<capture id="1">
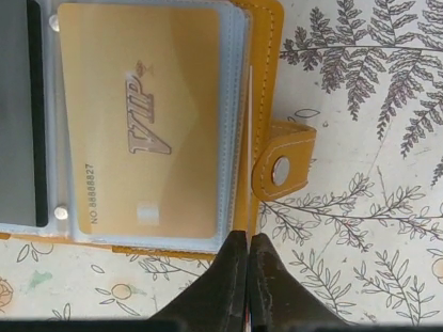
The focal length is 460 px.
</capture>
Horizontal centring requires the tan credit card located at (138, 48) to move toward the right.
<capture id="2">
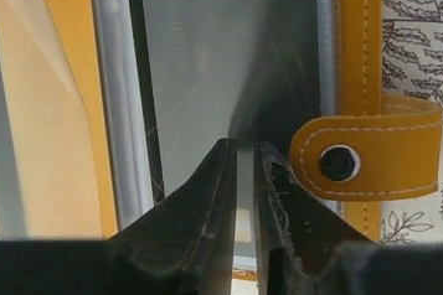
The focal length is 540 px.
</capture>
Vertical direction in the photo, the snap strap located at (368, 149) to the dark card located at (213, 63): up.
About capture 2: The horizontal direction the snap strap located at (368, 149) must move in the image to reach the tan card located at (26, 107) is left.
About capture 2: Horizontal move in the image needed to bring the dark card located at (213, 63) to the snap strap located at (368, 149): right.
